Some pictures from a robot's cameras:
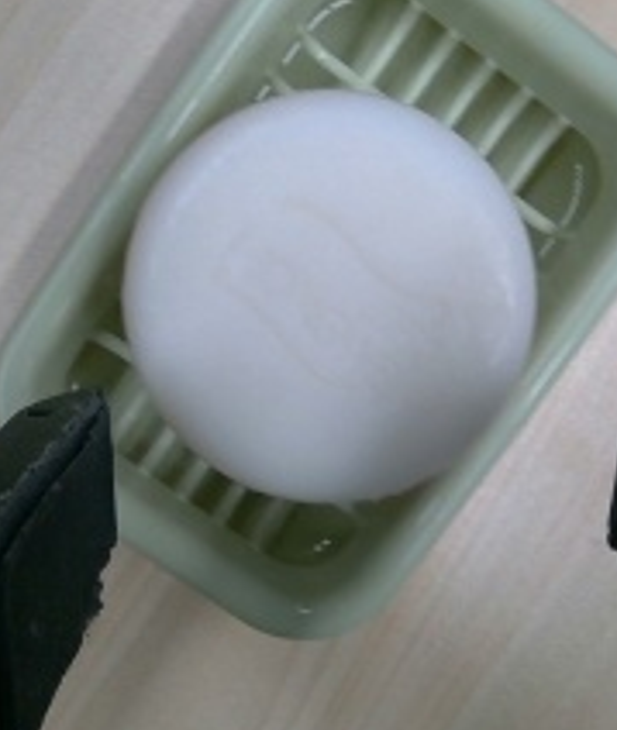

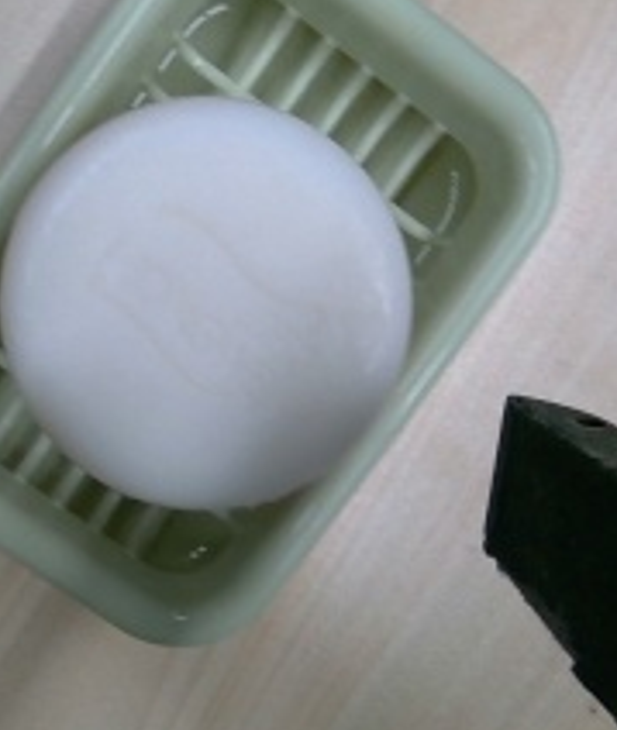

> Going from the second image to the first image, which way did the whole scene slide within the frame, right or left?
Right
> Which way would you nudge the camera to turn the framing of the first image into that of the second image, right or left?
Right
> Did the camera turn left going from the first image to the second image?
No
